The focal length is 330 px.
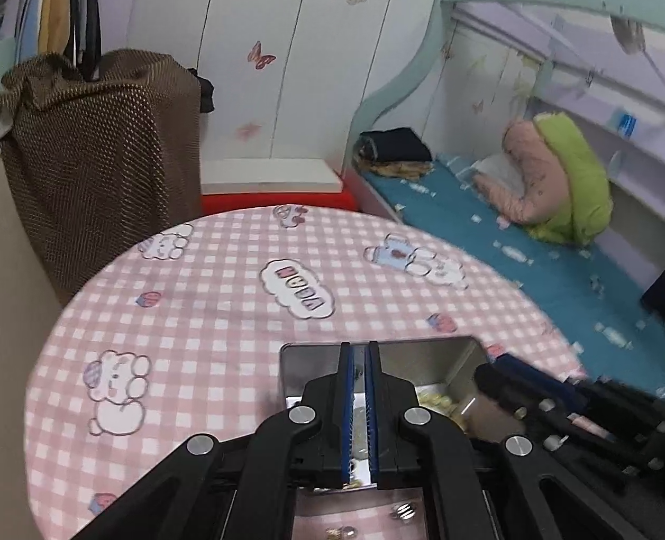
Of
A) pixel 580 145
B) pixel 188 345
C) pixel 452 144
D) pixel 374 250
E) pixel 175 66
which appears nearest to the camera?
pixel 188 345

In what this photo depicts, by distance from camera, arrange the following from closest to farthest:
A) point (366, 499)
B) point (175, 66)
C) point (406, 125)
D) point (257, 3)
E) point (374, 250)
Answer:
point (366, 499) < point (374, 250) < point (175, 66) < point (257, 3) < point (406, 125)

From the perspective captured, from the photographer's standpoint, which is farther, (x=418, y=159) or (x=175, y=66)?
(x=418, y=159)

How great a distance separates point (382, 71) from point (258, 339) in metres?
1.541

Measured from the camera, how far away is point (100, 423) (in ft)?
0.594

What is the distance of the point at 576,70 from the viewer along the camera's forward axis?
50.82 inches

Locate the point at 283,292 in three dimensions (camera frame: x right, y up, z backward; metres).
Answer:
(-0.050, -0.023, -0.334)

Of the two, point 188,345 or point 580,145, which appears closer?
point 188,345

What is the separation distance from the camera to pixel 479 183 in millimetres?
1494

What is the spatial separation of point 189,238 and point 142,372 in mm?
196

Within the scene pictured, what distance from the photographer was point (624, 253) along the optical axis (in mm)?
1219

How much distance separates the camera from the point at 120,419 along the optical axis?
0.190 metres

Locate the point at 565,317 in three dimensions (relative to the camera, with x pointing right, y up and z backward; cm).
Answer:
(73.3, -15.1, -83.8)

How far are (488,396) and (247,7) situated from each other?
1543 millimetres

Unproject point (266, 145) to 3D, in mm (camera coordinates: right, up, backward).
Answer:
(-324, 599, -1482)

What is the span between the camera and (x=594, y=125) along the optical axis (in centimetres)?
123.6

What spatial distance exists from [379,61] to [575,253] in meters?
1.321

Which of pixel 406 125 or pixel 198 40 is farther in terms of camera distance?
pixel 406 125

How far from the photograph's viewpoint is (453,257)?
0.441 metres

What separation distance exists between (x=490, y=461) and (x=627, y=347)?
119.3 centimetres

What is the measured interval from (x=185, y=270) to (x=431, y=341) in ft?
0.863

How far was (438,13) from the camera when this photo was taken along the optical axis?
3.906ft

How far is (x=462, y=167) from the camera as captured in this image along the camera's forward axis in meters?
1.650
